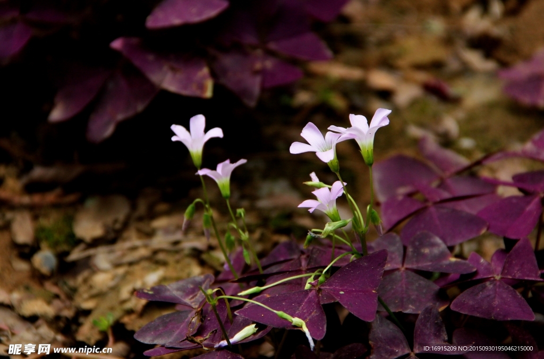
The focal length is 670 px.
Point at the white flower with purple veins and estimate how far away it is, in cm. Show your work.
Pixel: (364, 131)
Edge pixels: (342, 140), (386, 109)
Size in pixels = √((386 - 342)² + (140 - 109)²) = 54 px
True size ≈ 2.1 cm
Distance = focal length × true size / size in pixels = 670 × 2.1 / 54 = 26.1 cm
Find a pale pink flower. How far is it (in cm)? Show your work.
Pixel: (317, 143)
Edge pixels: (292, 142), (348, 138)
Size in pixels = √((348 - 292)² + (142 - 138)²) = 56 px
True size ≈ 2.3 cm
Distance = focal length × true size / size in pixels = 670 × 2.3 / 56 = 27.5 cm
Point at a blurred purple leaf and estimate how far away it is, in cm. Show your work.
Pixel: (168, 68)
Edge pixels: (111, 43), (212, 88)
Size in pixels = √((212 - 111)² + (88 - 43)²) = 111 px
True size ≈ 6.1 cm
Distance = focal length × true size / size in pixels = 670 × 6.1 / 111 = 36.8 cm
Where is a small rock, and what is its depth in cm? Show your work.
Pixel: (100, 216)
Edge pixels: (74, 231), (128, 201)
Size in pixels = √((128 - 74)² + (231 - 201)²) = 62 px
True size ≈ 3.6 cm
Distance = focal length × true size / size in pixels = 670 × 3.6 / 62 = 38.9 cm
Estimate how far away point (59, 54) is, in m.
0.39
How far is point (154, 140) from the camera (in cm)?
43.0
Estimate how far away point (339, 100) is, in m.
0.50
